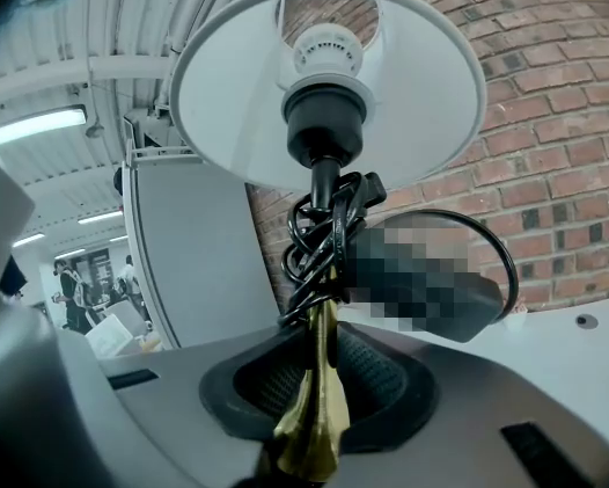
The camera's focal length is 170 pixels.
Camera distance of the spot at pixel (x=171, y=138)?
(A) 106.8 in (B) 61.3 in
B
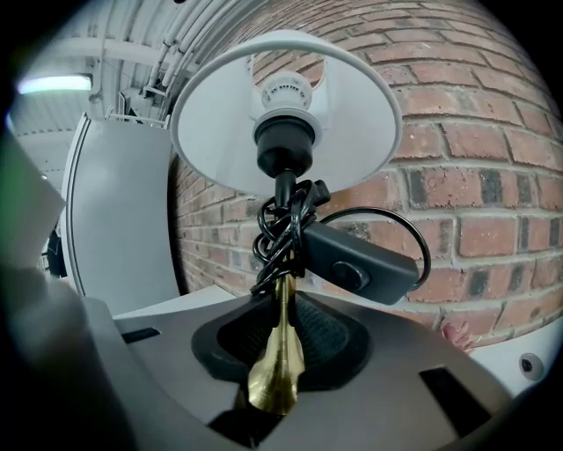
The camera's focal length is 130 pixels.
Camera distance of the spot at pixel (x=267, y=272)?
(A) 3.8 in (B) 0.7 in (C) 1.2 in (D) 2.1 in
A
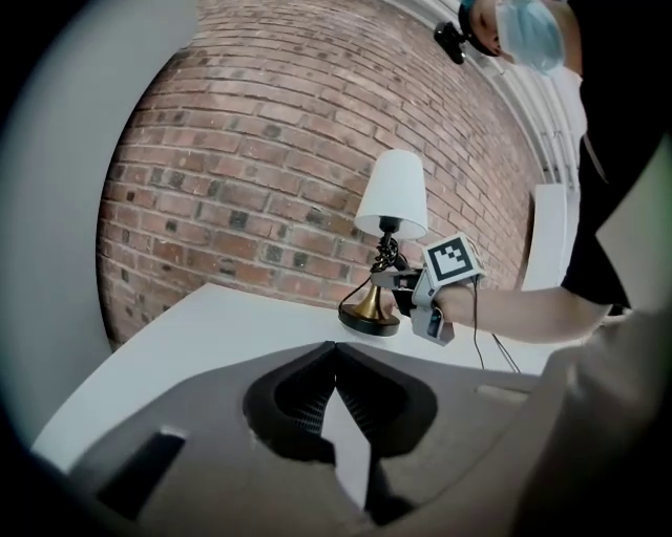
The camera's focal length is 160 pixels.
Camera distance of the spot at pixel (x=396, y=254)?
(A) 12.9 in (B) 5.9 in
A
